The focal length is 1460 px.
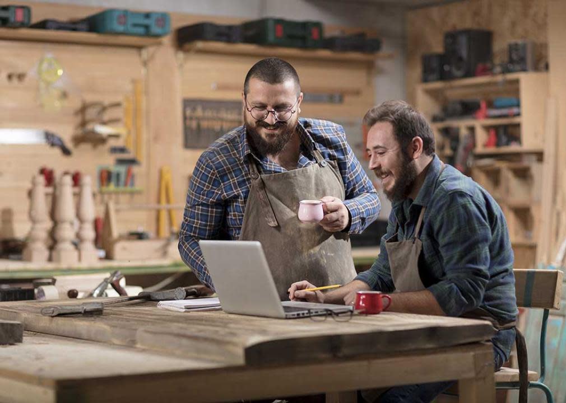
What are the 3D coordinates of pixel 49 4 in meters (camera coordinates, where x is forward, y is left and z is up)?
(10.04, 1.61, 1.35)

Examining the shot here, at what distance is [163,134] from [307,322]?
22.7 feet

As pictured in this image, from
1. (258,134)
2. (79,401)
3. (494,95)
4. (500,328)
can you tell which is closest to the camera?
(79,401)

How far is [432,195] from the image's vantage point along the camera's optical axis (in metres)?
4.57

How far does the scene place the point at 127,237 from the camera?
10.00m

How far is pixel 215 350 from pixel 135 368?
0.22m

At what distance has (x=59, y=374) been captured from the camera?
3.39 m

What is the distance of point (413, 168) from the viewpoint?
472 cm

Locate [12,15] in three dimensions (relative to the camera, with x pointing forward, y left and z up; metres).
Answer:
(9.36, 1.74, 1.19)

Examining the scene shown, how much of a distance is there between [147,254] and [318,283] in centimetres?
407

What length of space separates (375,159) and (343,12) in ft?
24.3

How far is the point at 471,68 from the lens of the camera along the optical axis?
11.3 m

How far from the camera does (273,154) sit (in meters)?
5.64

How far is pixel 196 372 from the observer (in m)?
3.48

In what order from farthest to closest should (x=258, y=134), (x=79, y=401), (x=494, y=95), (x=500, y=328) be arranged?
(x=494, y=95) > (x=258, y=134) > (x=500, y=328) > (x=79, y=401)

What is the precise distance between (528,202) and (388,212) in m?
1.63

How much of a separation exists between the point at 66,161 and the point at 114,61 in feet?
2.73

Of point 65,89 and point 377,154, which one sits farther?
point 65,89

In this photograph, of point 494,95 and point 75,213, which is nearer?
point 75,213

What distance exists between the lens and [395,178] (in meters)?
4.72

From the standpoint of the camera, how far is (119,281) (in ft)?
20.4

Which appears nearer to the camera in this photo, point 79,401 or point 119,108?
point 79,401

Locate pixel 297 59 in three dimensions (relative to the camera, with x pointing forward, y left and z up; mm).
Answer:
(11565, -113, 1130)
